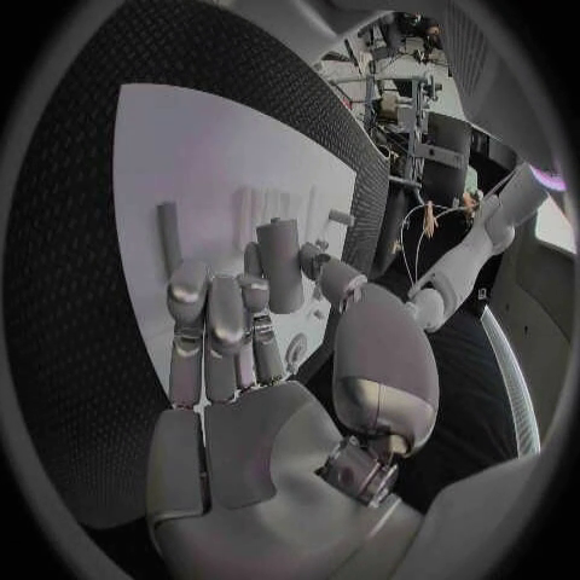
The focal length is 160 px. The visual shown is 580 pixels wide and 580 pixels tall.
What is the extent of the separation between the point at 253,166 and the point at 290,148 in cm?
5.8

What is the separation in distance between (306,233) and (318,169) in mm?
81

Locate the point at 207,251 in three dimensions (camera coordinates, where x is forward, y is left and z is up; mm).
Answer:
(141, 74, 28)

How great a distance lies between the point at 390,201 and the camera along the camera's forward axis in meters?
1.080

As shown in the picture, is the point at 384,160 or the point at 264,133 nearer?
the point at 264,133

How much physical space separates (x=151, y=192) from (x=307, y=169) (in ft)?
0.609

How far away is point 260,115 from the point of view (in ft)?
0.419

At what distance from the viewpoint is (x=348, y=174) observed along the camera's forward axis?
0.282m

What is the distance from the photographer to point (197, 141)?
0.100 metres

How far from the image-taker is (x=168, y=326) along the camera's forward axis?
132 millimetres

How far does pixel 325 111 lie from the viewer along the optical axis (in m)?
0.187

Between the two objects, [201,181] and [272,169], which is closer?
[201,181]

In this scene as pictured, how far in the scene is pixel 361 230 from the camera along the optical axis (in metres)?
0.435

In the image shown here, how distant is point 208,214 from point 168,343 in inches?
4.36

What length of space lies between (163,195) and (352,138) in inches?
13.22

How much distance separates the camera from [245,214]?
0.158m

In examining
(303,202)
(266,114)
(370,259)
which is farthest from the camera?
(370,259)

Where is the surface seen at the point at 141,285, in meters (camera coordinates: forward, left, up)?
(0.103, 0.120, 0.002)

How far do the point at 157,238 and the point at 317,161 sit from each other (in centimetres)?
21.5

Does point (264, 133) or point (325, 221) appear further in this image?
point (325, 221)

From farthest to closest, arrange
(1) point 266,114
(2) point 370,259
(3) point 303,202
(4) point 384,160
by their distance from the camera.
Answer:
(2) point 370,259, (4) point 384,160, (3) point 303,202, (1) point 266,114

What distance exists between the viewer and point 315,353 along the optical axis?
0.477 metres

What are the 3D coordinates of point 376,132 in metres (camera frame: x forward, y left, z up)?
(0.876, -0.669, 0.930)
